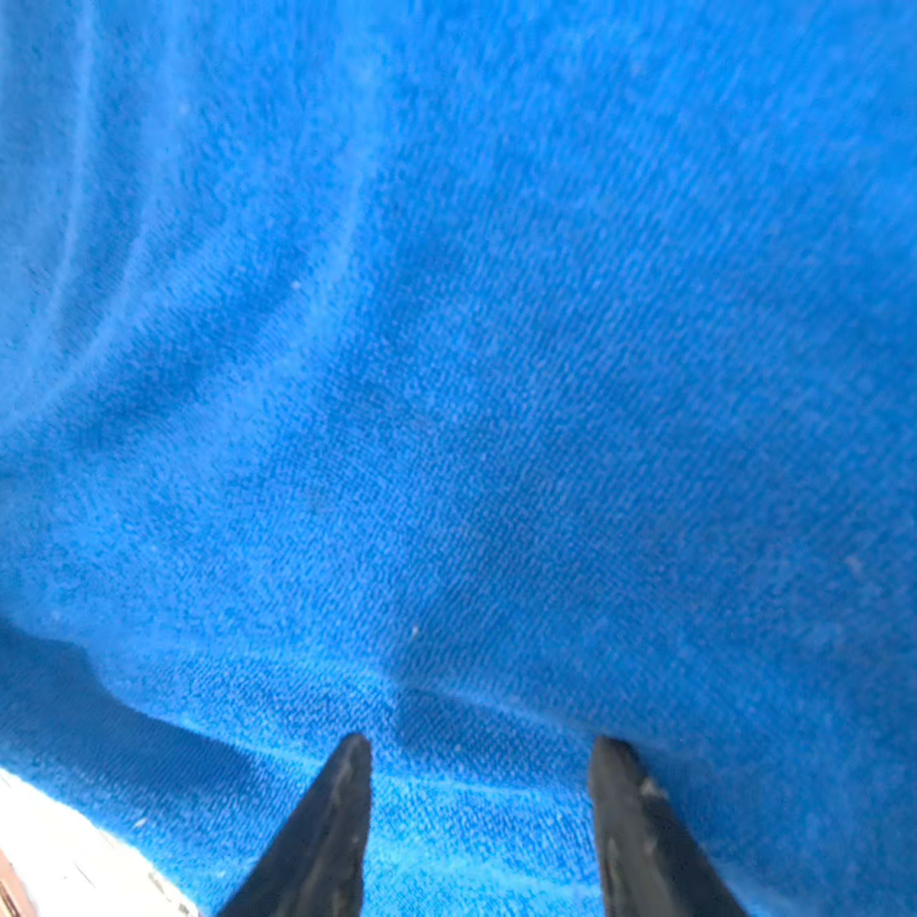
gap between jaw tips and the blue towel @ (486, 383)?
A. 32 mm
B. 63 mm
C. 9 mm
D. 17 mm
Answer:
B
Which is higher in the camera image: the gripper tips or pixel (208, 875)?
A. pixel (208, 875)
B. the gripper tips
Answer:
B
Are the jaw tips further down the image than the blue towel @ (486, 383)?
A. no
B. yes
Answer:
B
